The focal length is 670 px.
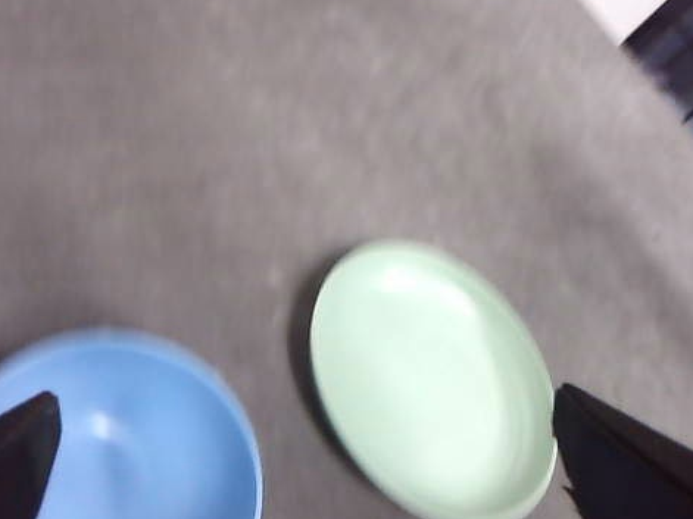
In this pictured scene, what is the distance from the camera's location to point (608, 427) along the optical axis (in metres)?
0.105

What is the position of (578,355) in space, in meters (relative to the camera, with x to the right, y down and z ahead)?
(0.198, 0.082, 0.586)

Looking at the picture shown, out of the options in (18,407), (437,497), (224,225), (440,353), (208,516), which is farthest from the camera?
(440,353)

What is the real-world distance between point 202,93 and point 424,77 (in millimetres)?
272

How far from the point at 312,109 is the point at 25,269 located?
0.290 m

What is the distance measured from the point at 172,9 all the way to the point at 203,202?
0.197 meters

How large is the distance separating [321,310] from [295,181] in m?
0.126

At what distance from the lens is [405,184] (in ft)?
1.922

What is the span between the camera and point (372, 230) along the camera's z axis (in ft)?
1.748

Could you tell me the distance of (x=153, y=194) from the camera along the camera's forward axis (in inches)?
17.26

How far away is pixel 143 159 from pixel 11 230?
105mm

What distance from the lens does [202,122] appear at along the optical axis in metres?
0.497

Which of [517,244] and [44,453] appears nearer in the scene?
[44,453]

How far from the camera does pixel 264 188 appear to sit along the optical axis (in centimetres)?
49.4

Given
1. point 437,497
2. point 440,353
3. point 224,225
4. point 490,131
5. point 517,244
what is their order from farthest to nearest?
1. point 490,131
2. point 517,244
3. point 440,353
4. point 224,225
5. point 437,497

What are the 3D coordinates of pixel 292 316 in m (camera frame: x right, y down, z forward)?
(-0.036, 0.038, 0.444)

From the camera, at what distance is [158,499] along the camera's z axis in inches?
13.13

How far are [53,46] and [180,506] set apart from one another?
1.068 ft

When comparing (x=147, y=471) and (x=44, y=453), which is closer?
(x=44, y=453)

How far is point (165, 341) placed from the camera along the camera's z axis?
1.274ft

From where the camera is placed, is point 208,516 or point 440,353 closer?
point 208,516

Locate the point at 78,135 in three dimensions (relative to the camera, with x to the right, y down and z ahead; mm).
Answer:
(-176, -82, 431)

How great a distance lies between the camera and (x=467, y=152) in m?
0.663
